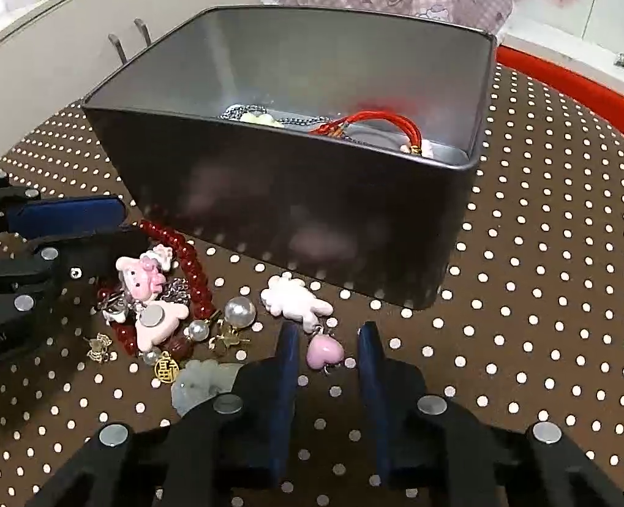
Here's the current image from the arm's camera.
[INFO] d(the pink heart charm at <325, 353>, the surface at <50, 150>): 24.6 centimeters
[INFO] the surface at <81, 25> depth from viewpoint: 52.1 centimeters
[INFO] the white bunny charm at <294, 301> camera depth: 13.3 centimeters
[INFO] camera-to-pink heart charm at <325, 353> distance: 12.1 centimeters
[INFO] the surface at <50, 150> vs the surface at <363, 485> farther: The surface at <50, 150>
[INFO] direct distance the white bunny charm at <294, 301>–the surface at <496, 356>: 7.5 centimeters
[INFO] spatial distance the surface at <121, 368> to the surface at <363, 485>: 9.7 centimeters
